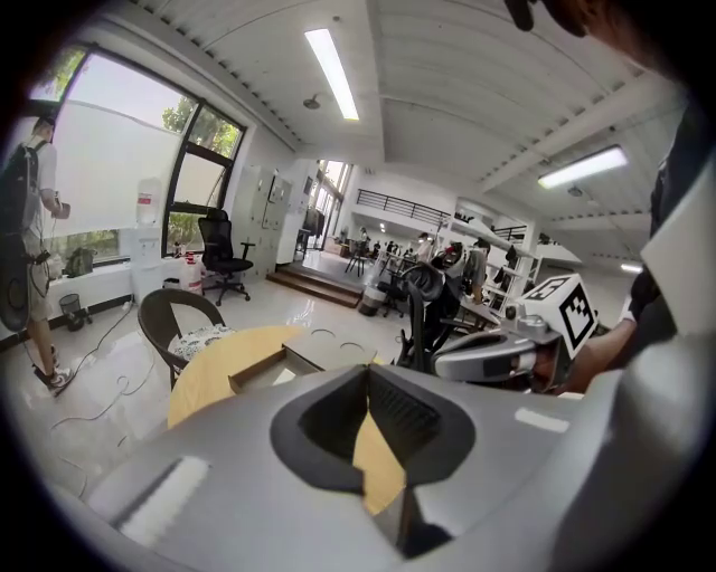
pixel (299, 322) distance from lens ... 200 centimeters
lens-to-box located at (265, 365) distance ... 38 centimeters
depth excess of pixel (293, 259) over pixel (369, 148) ... 116 centimeters
